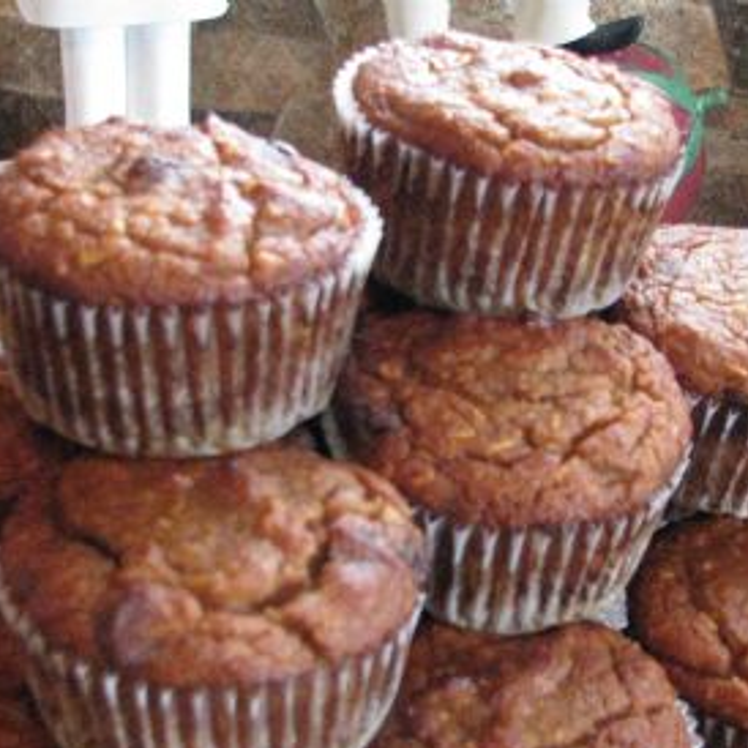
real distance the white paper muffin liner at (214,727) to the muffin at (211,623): 17 millimeters
